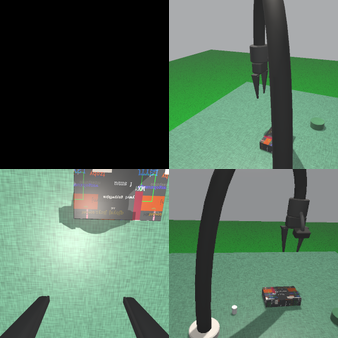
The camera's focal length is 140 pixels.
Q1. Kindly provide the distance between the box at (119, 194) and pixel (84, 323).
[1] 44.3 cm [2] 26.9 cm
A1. 2

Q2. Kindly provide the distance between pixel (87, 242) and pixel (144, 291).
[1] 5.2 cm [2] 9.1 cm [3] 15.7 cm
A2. 3

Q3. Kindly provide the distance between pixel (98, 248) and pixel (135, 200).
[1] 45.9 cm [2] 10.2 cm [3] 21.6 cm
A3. 2

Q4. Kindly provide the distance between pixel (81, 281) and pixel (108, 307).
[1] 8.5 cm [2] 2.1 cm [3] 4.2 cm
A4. 1

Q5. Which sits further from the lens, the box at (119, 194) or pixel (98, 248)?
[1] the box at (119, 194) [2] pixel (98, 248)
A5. 2

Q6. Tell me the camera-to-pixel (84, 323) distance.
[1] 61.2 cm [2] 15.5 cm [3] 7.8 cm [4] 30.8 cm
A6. 4

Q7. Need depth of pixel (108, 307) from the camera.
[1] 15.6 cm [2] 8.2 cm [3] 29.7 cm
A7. 3

